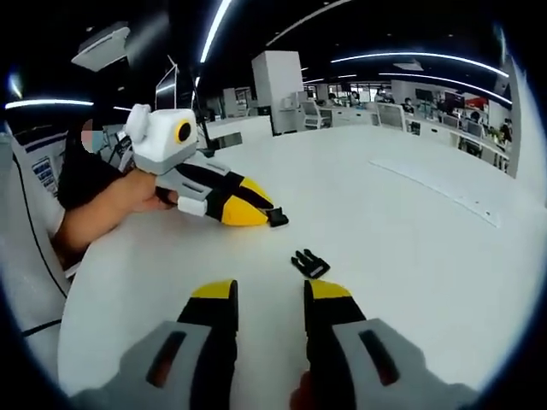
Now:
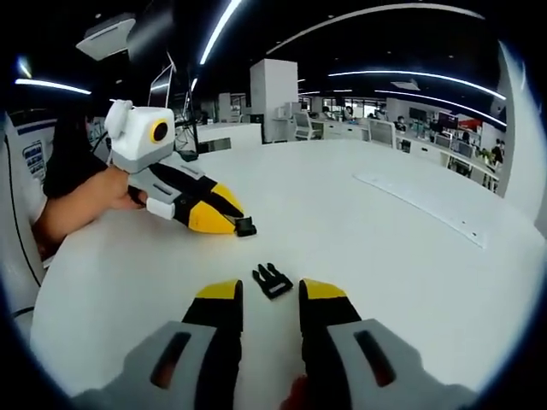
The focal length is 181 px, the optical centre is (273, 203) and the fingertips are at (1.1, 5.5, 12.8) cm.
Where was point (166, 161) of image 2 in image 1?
[190, 161]
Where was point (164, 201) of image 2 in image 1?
[196, 198]
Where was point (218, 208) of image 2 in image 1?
[250, 201]
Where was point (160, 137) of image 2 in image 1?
[184, 137]
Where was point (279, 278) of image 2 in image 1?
[317, 262]
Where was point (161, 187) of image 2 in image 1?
[191, 185]
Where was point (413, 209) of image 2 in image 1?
[428, 192]
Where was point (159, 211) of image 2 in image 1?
[191, 209]
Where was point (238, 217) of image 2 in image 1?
[269, 208]
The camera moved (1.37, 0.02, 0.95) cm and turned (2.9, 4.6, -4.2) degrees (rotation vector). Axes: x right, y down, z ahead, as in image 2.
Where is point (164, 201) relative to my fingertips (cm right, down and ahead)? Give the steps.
Same point in image 1: (196, 198)
Lens distortion: too large to triangulate
Depth by eye ≈ 15.2 cm
Right of the camera ≈ -10.5 cm
Down from the camera ≈ -0.3 cm
From the fingertips = (right, down, depth) - fingertips = (-10.5, -0.3, 15.2) - (1.1, 5.5, 12.8) = (-11.6, -5.8, 2.4) cm
Between the fingers? no
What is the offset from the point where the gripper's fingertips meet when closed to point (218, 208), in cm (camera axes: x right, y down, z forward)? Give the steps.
Same point in image 1: (250, 201)
Lens distortion: too large to triangulate
Depth by eye ≈ 19.9 cm
Right of the camera ≈ -6.3 cm
Down from the camera ≈ 0.6 cm
From the fingertips = (right, down, depth) - fingertips = (-6.3, 0.6, 19.9) - (1.1, 5.5, 12.8) = (-7.4, -4.9, 7.1) cm
Between the fingers? no
